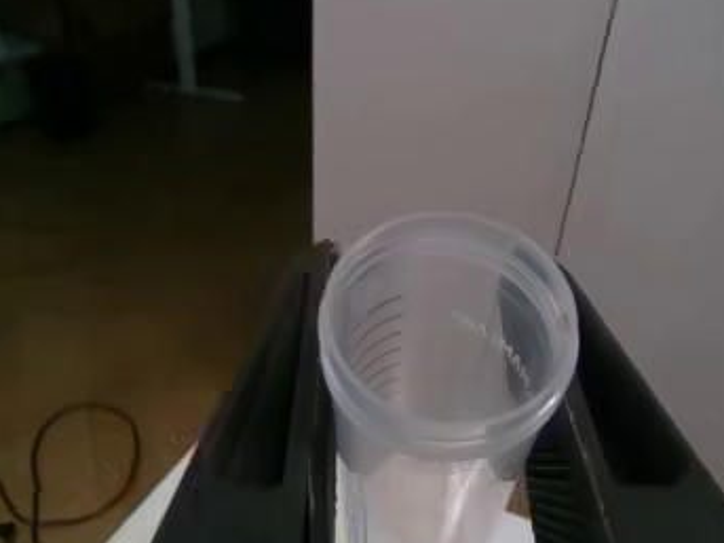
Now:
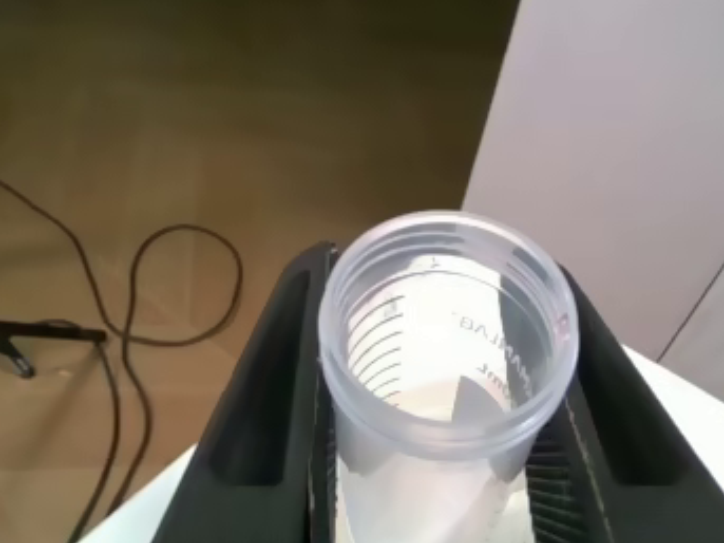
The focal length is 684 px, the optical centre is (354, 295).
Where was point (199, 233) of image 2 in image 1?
[92, 409]
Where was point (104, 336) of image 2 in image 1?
[13, 529]
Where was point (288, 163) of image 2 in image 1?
[166, 326]
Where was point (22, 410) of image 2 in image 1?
out of view
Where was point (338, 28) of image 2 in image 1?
[195, 193]
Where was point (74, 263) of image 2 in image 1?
out of view
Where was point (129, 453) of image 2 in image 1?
out of view
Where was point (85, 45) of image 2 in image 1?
out of view
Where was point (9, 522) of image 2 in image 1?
out of view
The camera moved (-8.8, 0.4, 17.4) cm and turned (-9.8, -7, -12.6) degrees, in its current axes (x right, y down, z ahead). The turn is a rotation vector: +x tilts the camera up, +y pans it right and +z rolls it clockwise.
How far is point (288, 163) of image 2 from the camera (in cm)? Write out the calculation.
In image 1: (166, 326)
Lens distortion: small
Without the rotation = (166, 326) rotated by (9.8, 7, 12.6) degrees = (262, 178)
Shift in x = 262 − 288 = -26 px
Pixels from centre = 262 − 354 = -92 px
Depth = (focal length × move right − pixels from centre × move ahead) / shift = (684 × (-8.8) − (-92) × 17.4) / (-26) = (-6019.2 − (-1600.8)) / (-26) = -4418.4 / (-26) = 169.9 cm
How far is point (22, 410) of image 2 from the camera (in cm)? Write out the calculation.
In image 1: out of view, so can't triangulate
Depth by eye ≈ 111.0 cm
